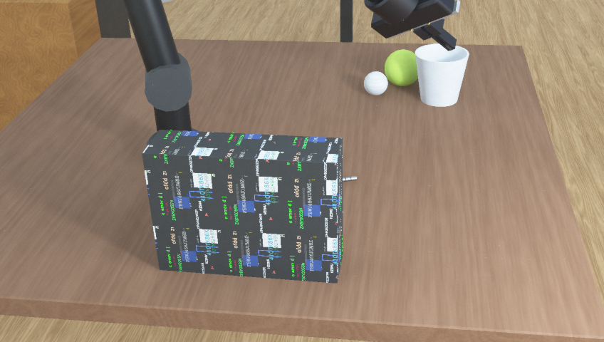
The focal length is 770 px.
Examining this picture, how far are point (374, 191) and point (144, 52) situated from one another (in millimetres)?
381

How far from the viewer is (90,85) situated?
146.7 centimetres

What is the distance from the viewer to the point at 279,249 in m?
0.899

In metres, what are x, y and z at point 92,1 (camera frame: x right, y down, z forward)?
(-0.754, -0.610, 2.762)

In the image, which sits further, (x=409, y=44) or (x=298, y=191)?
(x=409, y=44)

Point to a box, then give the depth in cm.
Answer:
(246, 204), 87.5 cm

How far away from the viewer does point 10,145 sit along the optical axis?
49.36 inches

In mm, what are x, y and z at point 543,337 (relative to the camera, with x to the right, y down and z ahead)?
(260, 180, 827)

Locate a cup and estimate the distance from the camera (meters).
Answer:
[440, 75], 1.295 meters

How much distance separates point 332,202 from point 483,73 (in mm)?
712

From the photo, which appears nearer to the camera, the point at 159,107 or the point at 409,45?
the point at 159,107

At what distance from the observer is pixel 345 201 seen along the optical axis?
1072 millimetres

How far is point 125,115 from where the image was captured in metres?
1.344

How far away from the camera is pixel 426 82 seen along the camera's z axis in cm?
131.7

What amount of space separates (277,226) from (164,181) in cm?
14.0

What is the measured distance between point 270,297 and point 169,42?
0.413 metres

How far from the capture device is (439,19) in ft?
3.647

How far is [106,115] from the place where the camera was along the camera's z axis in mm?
1344

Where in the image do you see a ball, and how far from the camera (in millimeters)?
[375,83], 1356 millimeters
